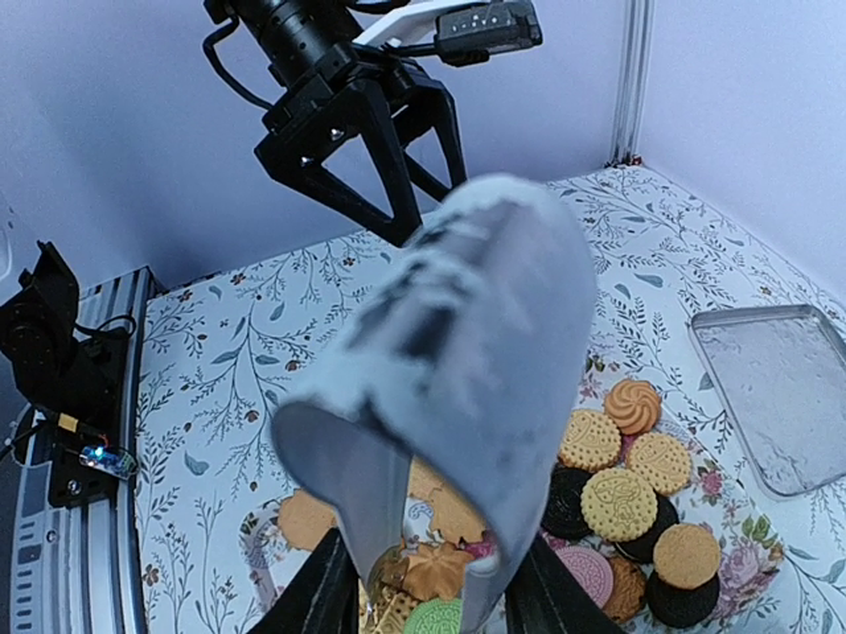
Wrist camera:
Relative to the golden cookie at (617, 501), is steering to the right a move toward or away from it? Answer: Toward.
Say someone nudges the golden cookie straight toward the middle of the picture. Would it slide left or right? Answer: Left.
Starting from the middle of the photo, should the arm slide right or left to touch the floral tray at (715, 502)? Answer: Right.
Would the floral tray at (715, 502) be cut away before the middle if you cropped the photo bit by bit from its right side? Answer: Yes.
